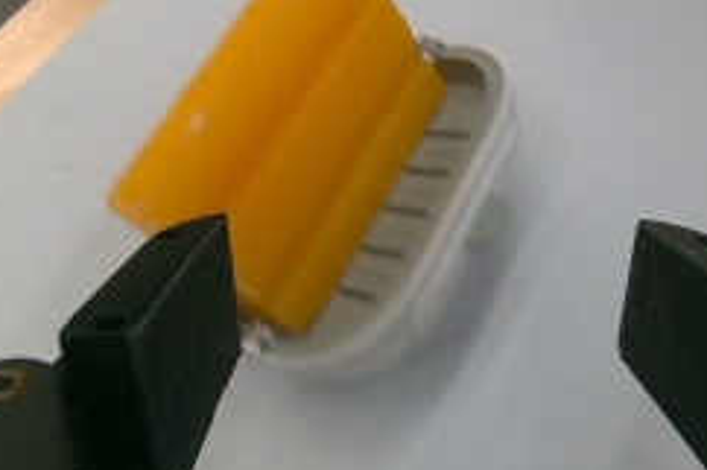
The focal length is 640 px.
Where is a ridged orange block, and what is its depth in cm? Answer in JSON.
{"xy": [290, 147], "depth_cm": 18.7}
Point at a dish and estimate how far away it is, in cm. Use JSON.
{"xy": [427, 258], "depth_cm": 20.2}
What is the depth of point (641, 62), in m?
0.275
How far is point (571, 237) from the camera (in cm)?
24.8
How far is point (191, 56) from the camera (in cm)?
30.2
